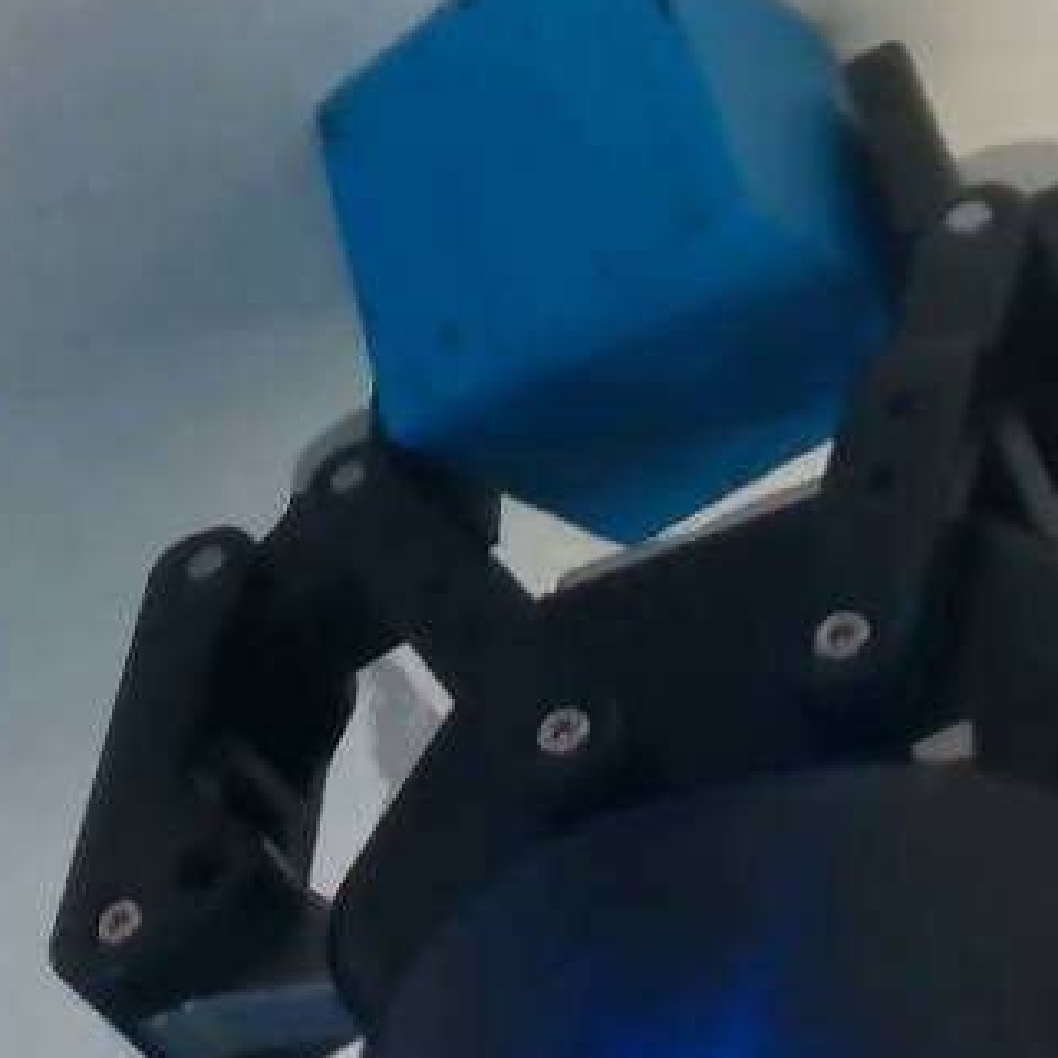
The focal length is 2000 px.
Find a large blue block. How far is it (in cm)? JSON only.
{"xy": [601, 205], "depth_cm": 19.5}
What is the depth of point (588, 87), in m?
0.200
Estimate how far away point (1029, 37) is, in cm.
25.9
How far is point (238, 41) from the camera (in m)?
0.231
